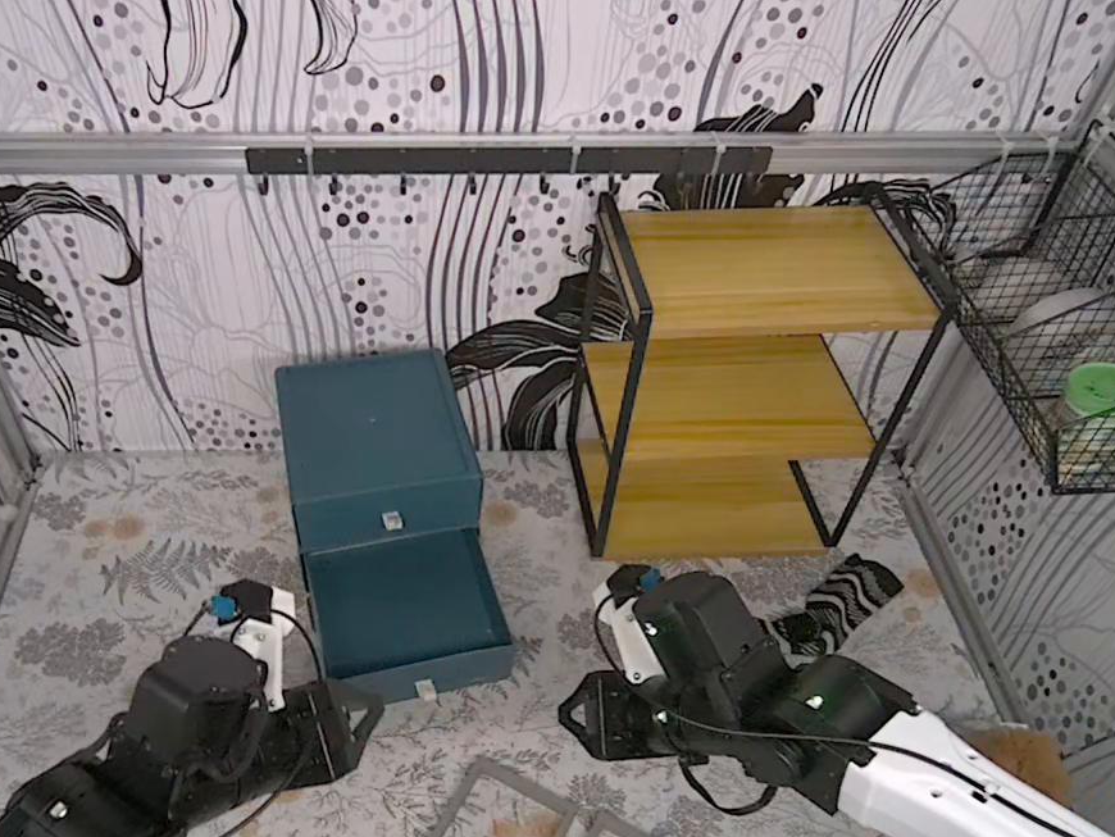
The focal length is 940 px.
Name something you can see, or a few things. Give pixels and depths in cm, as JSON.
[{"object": "teal drawer cabinet", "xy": [349, 424], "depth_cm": 96.6}, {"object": "black white striped sock", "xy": [854, 585], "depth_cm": 107.1}, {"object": "green lid in basket", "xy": [1091, 389], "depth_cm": 80.5}, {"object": "black wire basket", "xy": [1113, 337], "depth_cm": 91.1}, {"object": "wooden metal shelf rack", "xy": [709, 368], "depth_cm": 107.5}]
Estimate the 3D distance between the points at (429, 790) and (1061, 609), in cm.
70.3
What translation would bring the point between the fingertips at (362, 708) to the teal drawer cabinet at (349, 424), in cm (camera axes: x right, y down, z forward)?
-2.8, -24.9, 24.1
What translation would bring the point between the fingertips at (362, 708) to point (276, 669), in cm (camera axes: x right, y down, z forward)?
-5.3, -4.1, -8.4
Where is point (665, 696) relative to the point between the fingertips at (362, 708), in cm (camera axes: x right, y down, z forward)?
21.9, -1.9, -6.1
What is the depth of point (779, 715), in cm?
54.7
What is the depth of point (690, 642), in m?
0.604
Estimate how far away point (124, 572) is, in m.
1.123
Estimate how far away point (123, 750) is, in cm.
53.6
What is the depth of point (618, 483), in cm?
101.0
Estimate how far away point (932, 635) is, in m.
1.057
